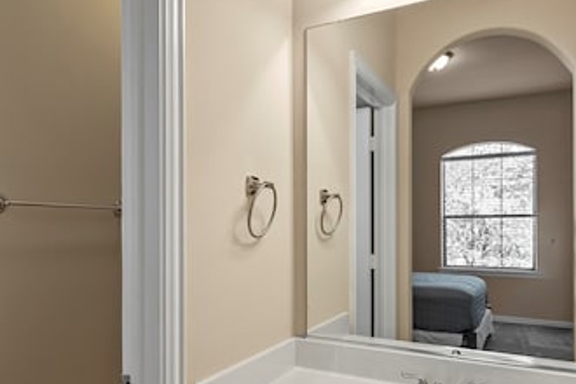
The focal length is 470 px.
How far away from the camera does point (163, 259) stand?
1053mm

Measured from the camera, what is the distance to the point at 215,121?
125 centimetres

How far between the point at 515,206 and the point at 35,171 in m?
1.81

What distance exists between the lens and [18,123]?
1874 millimetres

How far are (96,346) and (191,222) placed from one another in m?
1.41

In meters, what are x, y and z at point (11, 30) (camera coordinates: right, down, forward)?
(-1.11, -0.64, 1.87)

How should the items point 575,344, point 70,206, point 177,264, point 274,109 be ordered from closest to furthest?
1. point 177,264
2. point 575,344
3. point 274,109
4. point 70,206

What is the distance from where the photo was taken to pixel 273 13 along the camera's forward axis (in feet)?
5.06

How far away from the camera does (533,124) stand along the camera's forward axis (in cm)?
139

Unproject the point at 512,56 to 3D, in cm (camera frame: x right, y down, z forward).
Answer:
(65, -39, 143)

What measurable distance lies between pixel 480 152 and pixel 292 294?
75 centimetres

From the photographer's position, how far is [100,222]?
7.35 feet

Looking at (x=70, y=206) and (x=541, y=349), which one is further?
(x=70, y=206)

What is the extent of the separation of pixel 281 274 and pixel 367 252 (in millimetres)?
305

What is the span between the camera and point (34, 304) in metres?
1.90

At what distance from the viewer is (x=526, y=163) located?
1.40m

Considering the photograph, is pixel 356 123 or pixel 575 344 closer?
pixel 575 344

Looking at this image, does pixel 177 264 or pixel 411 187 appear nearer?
pixel 177 264

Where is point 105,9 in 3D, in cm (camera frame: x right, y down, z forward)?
(-90, -89, 232)

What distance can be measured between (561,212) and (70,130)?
1.94 metres

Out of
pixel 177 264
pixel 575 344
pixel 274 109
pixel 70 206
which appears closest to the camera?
pixel 177 264

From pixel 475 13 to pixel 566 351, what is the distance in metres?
0.98

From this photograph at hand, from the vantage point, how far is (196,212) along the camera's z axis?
1161 mm
